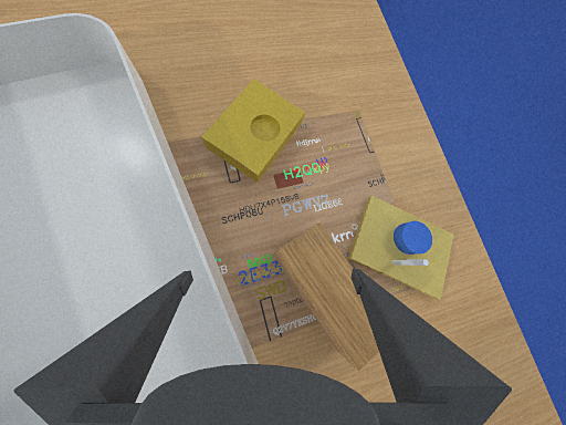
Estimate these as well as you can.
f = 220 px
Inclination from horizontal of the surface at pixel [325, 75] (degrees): 0
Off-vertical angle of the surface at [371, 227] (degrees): 90
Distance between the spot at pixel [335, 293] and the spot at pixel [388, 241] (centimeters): 9.4
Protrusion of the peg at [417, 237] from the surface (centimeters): 1.4
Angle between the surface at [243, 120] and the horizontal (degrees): 0
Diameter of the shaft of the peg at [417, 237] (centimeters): 3.3
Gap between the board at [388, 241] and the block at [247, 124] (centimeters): 11.1
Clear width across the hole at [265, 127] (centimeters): 3.1
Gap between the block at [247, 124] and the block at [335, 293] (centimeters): 7.0
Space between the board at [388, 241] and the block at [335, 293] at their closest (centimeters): 1.7
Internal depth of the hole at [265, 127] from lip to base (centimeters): 0.6
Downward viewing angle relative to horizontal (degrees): 74
